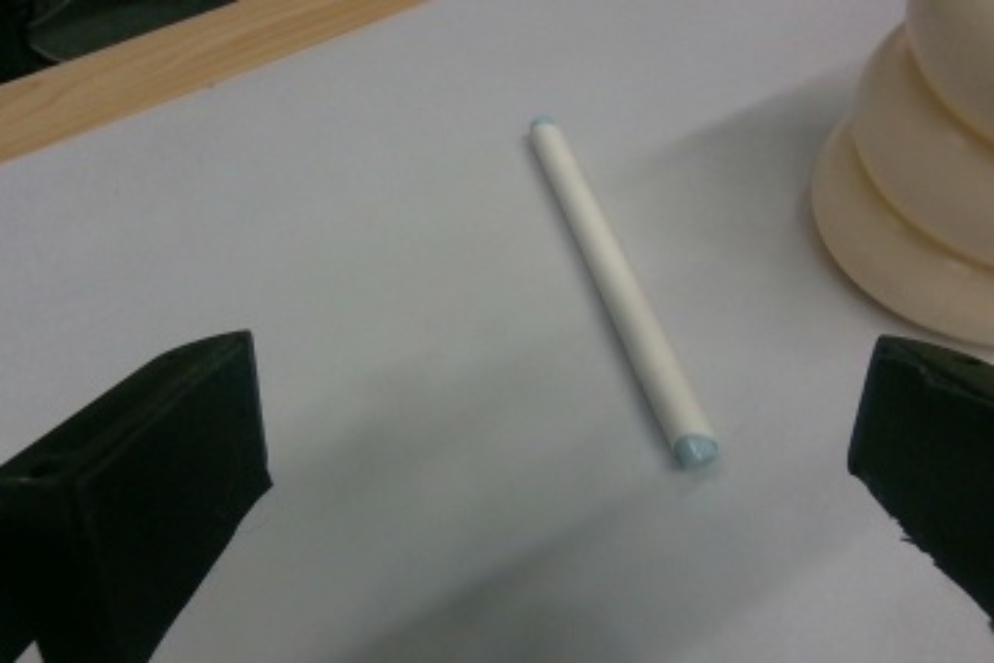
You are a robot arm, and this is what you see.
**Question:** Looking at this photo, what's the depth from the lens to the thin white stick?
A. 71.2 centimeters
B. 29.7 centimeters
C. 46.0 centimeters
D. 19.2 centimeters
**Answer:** D. 19.2 centimeters

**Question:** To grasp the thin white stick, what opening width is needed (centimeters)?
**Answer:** 1.4 centimeters

